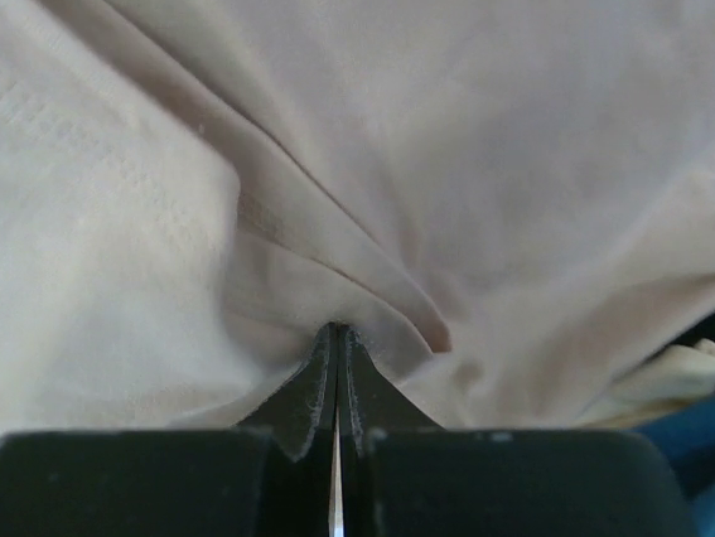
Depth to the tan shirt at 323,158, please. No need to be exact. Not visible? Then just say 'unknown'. ~120 millimeters.
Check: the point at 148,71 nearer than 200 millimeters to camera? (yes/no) Yes.
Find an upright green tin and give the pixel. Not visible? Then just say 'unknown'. unknown
